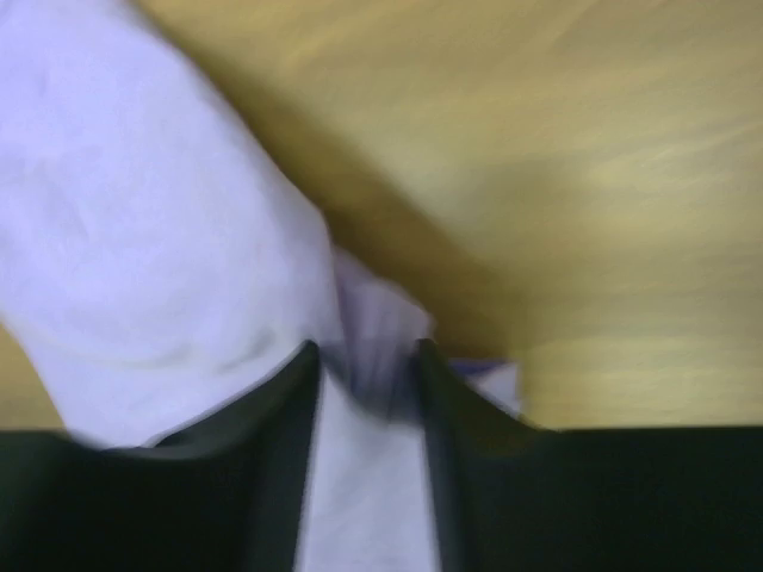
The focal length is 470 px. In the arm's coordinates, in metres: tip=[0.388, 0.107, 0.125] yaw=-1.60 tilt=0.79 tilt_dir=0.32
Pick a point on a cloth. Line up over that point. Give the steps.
Cloth: pixel (180, 238)
Spot straight below the gripper: (438, 300)
Error right in the image ≈ -0.140 m
Error up in the image ≈ 0.033 m
Image right, in the arm's axes = (cos(yaw), sin(yaw)) = (cos(-1.60), sin(-1.60)) = (-0.029, -1.000)
Image up, in the arm's axes = (-sin(yaw), cos(yaw)) = (1.000, -0.029)
Move = error right × image right + error up × image up = -0.140 × (-0.029, -1.000) + 0.033 × (1.000, -0.029) = (0.037, 0.139) m
Goal = tip + move = (0.388, 0.107) + (0.037, 0.139) = (0.425, 0.246) m
Distance to move = √(0.037² + 0.139²) = 0.144 m
Lined up to begin with (within 0.02 m)? 0.144 ≥ 0.02, so no
